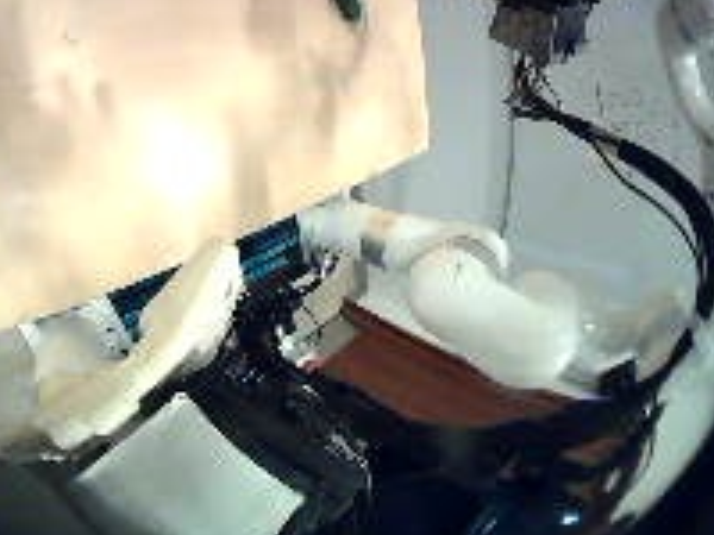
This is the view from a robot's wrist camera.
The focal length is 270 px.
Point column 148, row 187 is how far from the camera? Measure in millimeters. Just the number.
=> 225
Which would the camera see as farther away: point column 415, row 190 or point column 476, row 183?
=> point column 415, row 190
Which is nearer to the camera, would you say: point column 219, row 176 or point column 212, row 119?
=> point column 212, row 119
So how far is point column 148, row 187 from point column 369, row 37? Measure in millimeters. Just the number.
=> 454
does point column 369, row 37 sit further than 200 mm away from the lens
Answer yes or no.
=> yes
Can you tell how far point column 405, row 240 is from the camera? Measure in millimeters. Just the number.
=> 383
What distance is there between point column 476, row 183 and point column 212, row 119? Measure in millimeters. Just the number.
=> 1127
